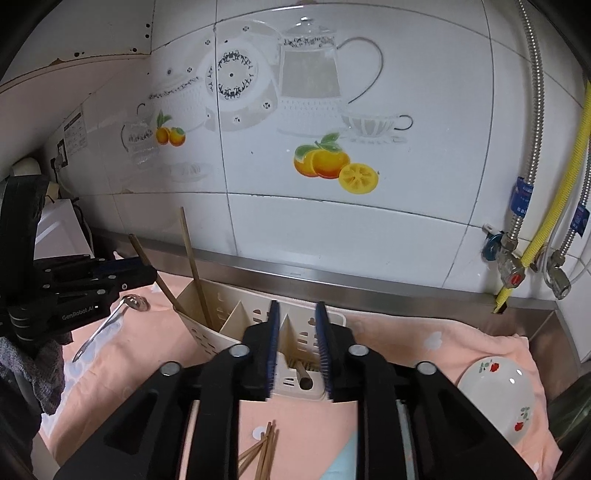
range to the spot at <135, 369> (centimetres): 28.4
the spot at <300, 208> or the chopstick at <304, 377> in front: chopstick at <304, 377>
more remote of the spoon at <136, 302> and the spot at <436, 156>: spoon at <136, 302>
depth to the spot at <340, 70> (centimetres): 17.8
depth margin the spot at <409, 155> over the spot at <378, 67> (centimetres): 4.6
